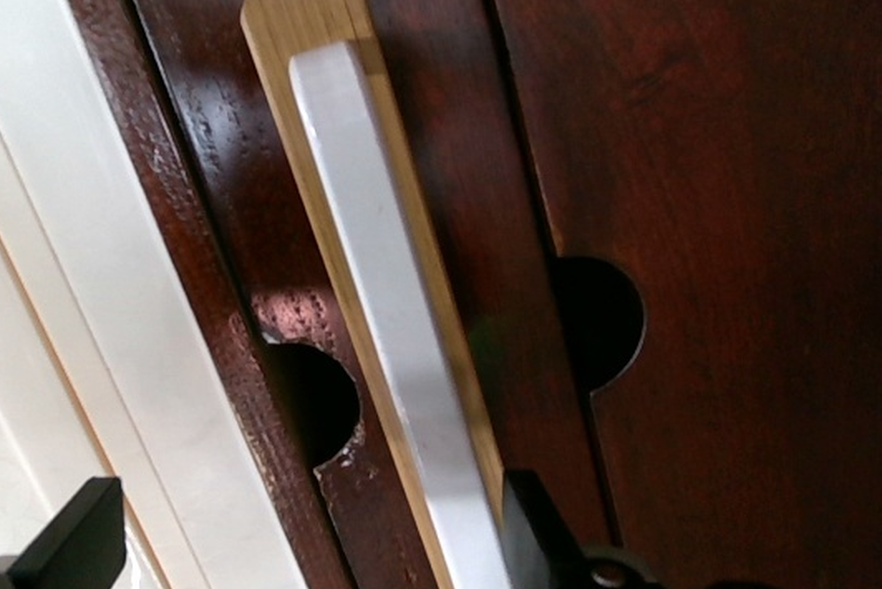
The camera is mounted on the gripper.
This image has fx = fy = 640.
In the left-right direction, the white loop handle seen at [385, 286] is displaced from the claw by 1.8 centimeters right.
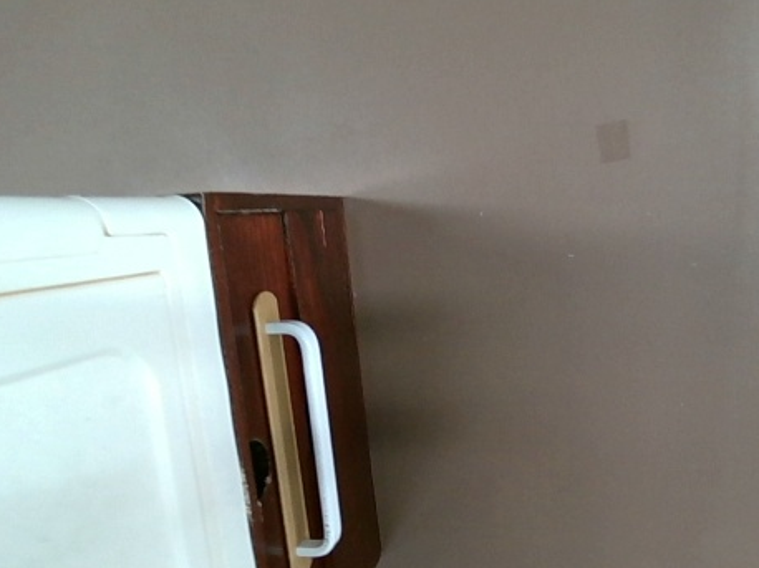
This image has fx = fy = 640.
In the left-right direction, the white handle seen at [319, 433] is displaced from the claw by 7.2 centimeters left.
